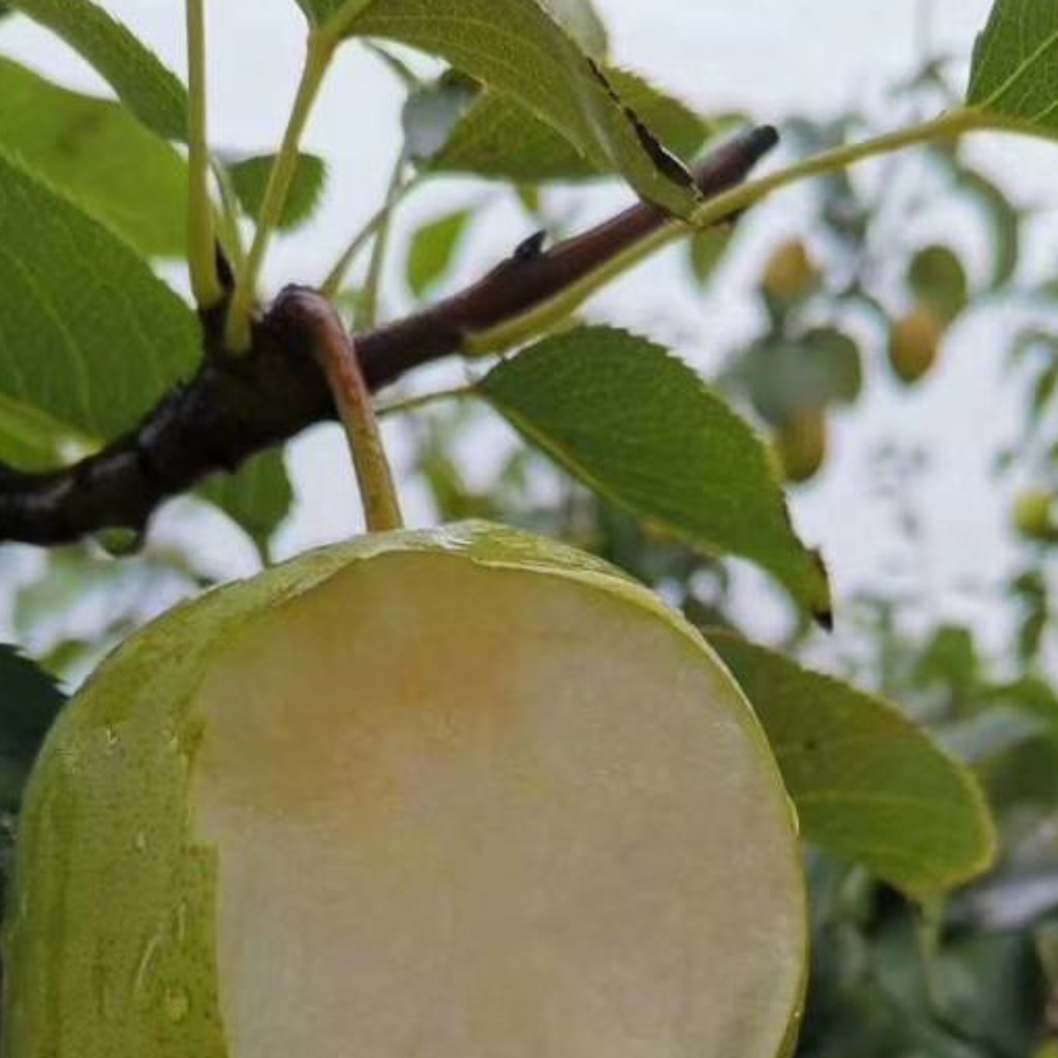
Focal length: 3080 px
The distance of the pear stem seen at (349, 405) from the small green fruit seen at (395, 961) is about 2.0 inches.
The thin twig seen at (247, 399) and the surface at (563, 411) sit about 1.5 inches from each other.
The surface at (38, 1054) and the leaf stem seen at (718, 216) sit about 3.8 inches from each other.
The estimated distance from the surface at (386, 834) to the surface at (588, 397) is 2.8 inches.
